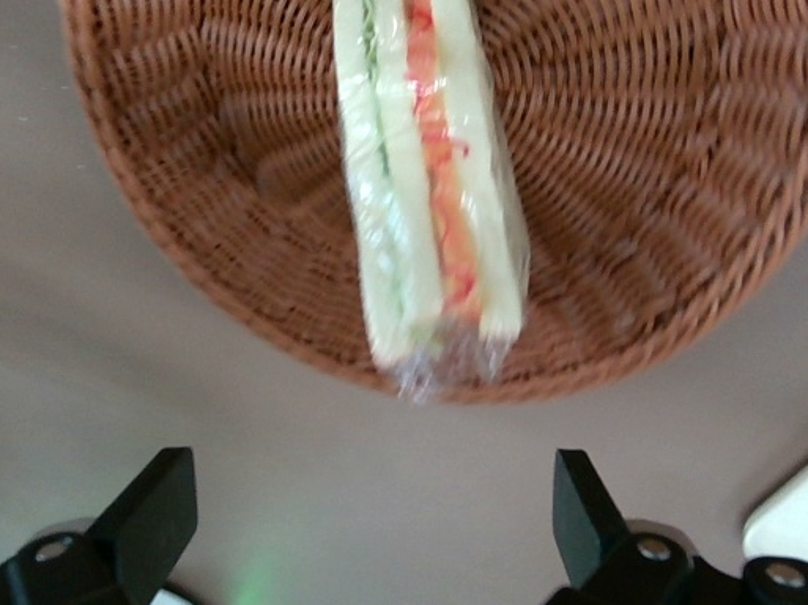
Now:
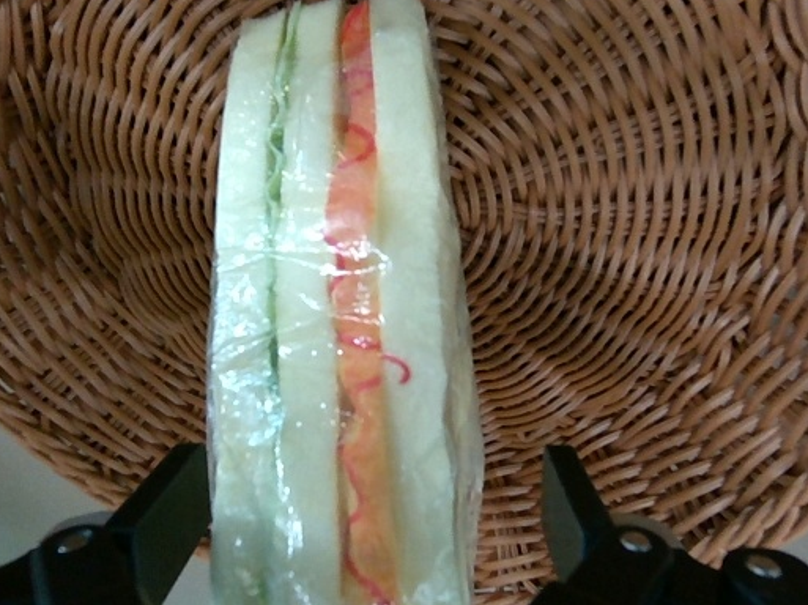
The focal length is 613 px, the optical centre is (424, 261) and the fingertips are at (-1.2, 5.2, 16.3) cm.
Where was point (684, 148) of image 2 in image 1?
[646, 6]
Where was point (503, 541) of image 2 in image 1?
[559, 337]
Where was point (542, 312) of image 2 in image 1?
[564, 152]
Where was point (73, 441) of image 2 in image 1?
[240, 293]
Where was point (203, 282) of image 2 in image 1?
[318, 167]
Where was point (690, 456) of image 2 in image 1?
[687, 243]
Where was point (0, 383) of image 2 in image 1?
[190, 251]
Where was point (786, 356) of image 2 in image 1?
[743, 148]
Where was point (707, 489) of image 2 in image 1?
[700, 261]
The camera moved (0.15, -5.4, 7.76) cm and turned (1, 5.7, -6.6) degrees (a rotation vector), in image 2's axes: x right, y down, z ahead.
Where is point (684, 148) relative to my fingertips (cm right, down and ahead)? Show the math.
In image 1: (646, 6)
Lens distortion: small
Corrected for the turn = (646, 6) rotated by (-1, -5.7, 6.6) degrees = (604, 49)
Disparity in y = 49 − 148 = -99 px
Pixels from centre = 49 − 261 = -212 px
Depth = (focal length × move down − pixels from centre × move ahead) ÷ disparity = (613 × (-5.4) − (-212) × 7.76) ÷ (-99) = (-3310.2 − (-1645.12)) ÷ (-99) = -1665.08 ÷ (-99) = 16.8 cm
Right of the camera = (x − centre x) × depth ÷ focal length = (684 − 424) × 16.8 ÷ 613 = 7.1 cm
Down from the camera = (y − centre y) × depth ÷ focal length = (148 − 261) × 16.8 ÷ 613 = -3.1 cm
Offset = (right, down, depth) − fingertips = (7.1, -3.1, 16.8) − (-1.2, 5.2, 16.3) = (8.3, -8.3, 0.5) cm
Between the fingers? no
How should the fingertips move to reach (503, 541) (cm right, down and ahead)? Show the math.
In image 1: (559, 337)
Lens distortion: small
Corrected for the turn = (559, 337) rotated by (-1, -5.7, 6.6) degrees = (487, 358)
Disparity in y = 358 − 541 = -183 px
Pixels from centre = 358 − 261 = 97 px
Depth = (focal length × move down − pixels from centre × move ahead) ÷ disparity = (613 × (-5.4) − 97 × 7.76) ÷ (-183) = (-3310.2 − 752.72) ÷ (-183) = -4062.92 ÷ (-183) = 22.2 cm
Right of the camera = (x − centre x) × depth ÷ focal length = (503 − 424) × 22.2 ÷ 613 = 2.9 cm
Down from the camera = (y − centre y) × depth ÷ focal length = (541 − 261) × 22.2 ÷ 613 = 10.1 cm
Offset = (right, down, depth) − fingertips = (2.9, 10.1, 22.2) − (-1.2, 5.2, 16.3) = (4.1, 4.9, 5.9) cm
Between the fingers? no
